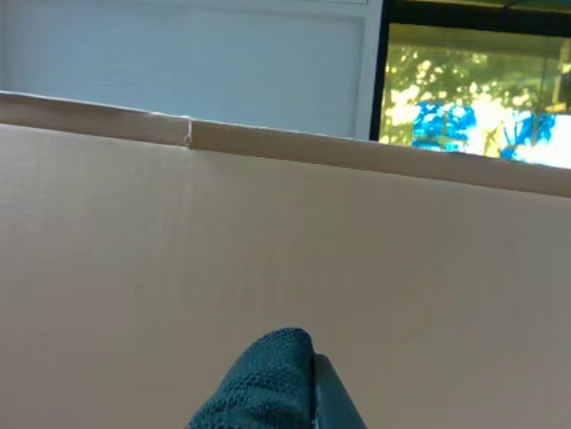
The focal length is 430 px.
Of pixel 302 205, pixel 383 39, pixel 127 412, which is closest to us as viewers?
pixel 302 205

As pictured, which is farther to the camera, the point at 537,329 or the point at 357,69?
the point at 357,69

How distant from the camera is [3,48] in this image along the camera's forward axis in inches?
85.65

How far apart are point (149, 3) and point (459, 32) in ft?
5.074

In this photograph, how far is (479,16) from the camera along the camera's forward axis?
212.1cm

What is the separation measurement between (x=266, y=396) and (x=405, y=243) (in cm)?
43.2

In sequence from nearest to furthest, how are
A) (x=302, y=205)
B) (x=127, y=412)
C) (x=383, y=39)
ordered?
1. (x=302, y=205)
2. (x=127, y=412)
3. (x=383, y=39)

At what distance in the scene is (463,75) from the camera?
2206mm

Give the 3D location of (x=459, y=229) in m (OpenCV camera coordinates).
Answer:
(0.197, 0.017, 0.476)

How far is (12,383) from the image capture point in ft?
1.721

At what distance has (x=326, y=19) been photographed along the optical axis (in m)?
2.071

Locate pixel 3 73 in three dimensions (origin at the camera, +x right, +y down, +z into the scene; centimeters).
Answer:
(-138.9, -69.3, 219.0)

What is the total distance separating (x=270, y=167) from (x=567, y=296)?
14.65 inches

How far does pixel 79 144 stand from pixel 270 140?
212mm

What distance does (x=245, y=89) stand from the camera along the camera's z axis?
2.135 m

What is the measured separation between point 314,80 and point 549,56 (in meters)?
1.236

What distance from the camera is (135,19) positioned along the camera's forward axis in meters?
2.124

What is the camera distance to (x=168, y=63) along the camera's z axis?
2139mm

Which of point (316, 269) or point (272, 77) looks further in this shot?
point (272, 77)

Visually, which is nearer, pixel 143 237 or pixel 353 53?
pixel 143 237

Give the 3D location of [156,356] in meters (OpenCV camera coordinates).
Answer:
(-0.151, 0.167, 0.512)

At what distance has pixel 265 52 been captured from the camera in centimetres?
210.7

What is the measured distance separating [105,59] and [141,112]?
1931mm
